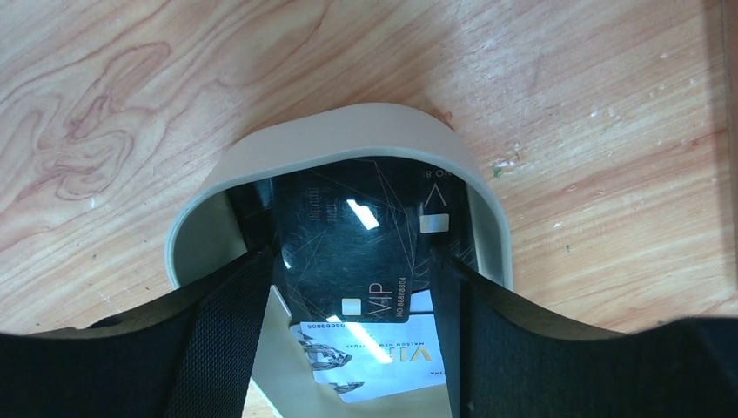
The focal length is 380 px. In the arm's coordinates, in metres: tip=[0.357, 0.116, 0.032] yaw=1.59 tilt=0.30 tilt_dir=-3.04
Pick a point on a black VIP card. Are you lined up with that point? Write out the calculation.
Black VIP card: pixel (365, 211)
Going straight down, the gripper lands at: (350, 252)
Offset right in the picture ≈ 0.005 m
Offset up in the picture ≈ 0.020 m
Picture right, in the arm's axes = (cos(yaw), sin(yaw)) = (cos(1.59), sin(1.59)) = (-0.019, 1.000)
Picture up, in the arm's axes = (-sin(yaw), cos(yaw)) = (-1.000, -0.019)
Move = offset right × picture right + offset up × picture up = 0.005 × (-0.019, 1.000) + 0.020 × (-1.000, -0.019) = (-0.020, 0.005) m
Goal = tip + move = (0.357, 0.116) + (-0.020, 0.005) = (0.337, 0.121) m
Distance to move = √((-0.020)² + 0.005²) = 0.021 m
Lined up (within 0.02 m)? 0.021 ≥ 0.02, so no
